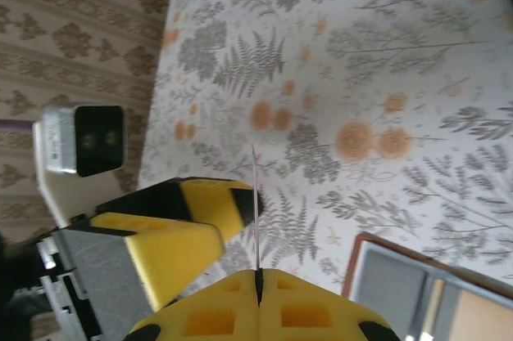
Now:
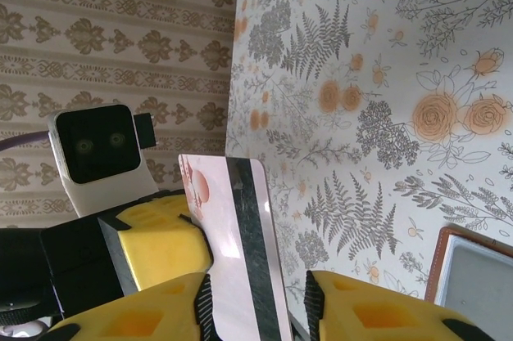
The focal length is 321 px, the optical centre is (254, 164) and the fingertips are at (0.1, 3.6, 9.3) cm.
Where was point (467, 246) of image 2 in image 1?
[377, 250]
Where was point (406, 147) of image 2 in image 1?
[329, 166]
